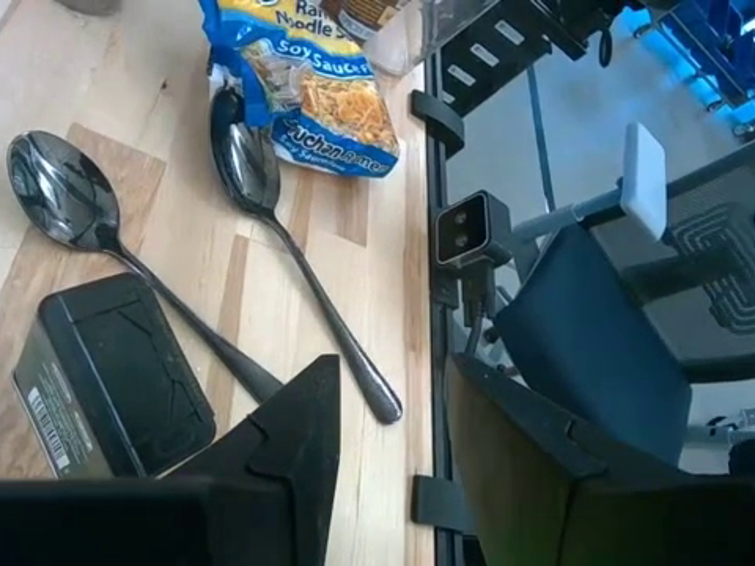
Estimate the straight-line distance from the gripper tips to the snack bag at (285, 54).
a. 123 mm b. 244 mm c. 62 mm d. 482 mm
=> b.
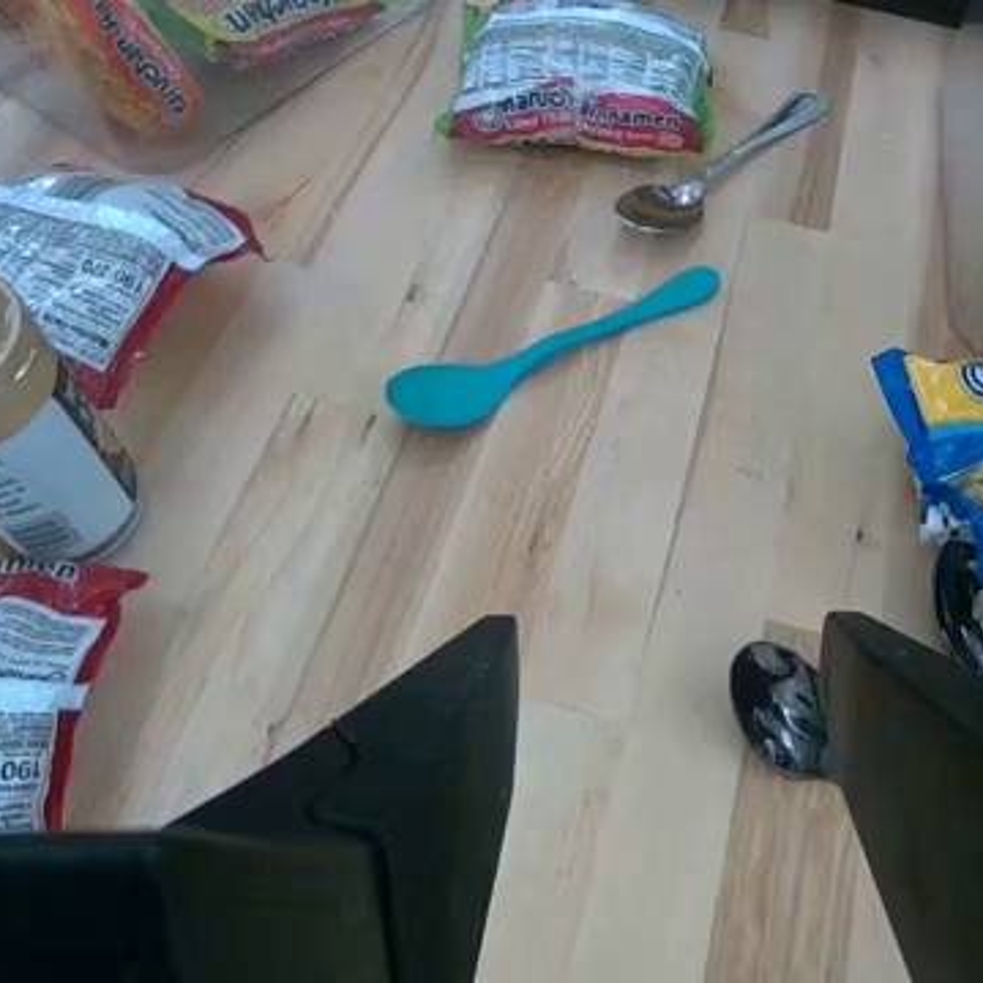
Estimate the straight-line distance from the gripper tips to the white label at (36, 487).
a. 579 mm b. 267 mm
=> b.
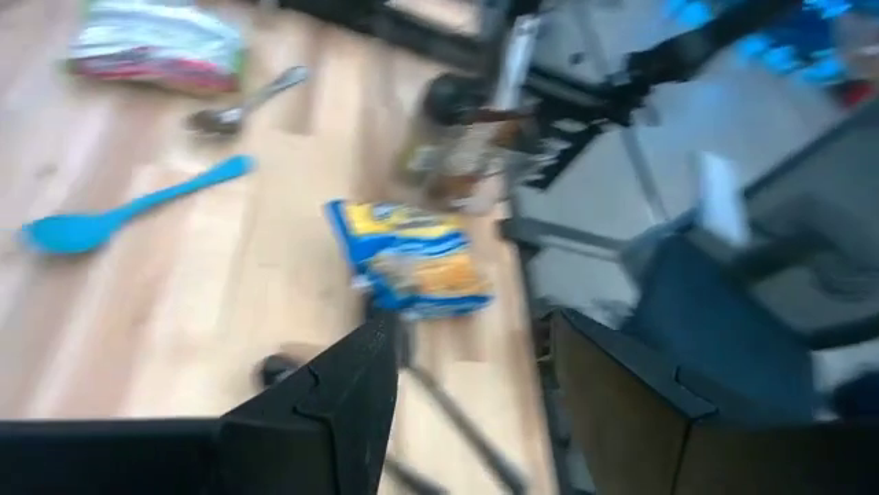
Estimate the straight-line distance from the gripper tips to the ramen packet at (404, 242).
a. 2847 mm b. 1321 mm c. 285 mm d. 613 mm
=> c.
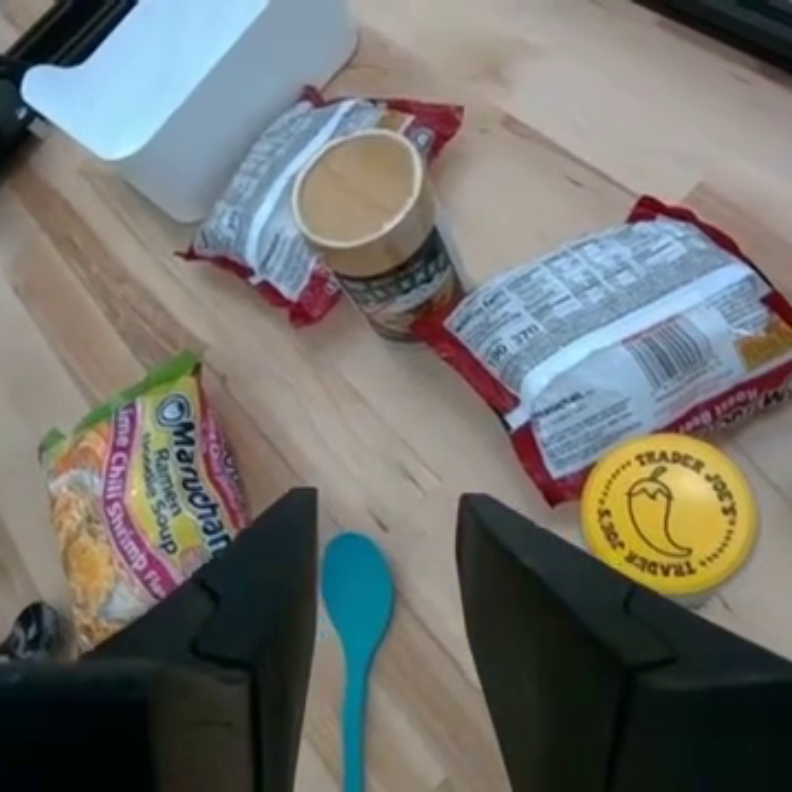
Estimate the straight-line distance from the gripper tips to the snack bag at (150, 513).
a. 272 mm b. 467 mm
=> a.
